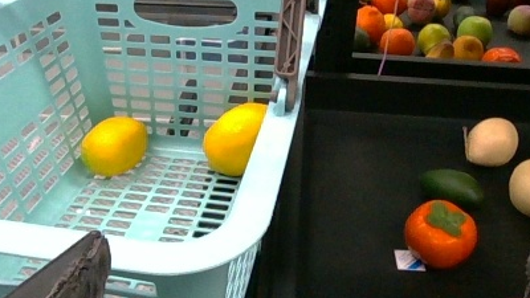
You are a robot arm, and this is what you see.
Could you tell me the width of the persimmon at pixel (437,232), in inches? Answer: Looks like 3.3 in.
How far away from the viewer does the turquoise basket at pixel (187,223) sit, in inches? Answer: Roughly 19.4 in.
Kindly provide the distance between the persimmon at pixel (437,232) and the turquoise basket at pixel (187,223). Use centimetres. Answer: About 32.3 cm apart.
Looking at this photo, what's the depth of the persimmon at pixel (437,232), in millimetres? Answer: Roughly 646 mm from the viewpoint.
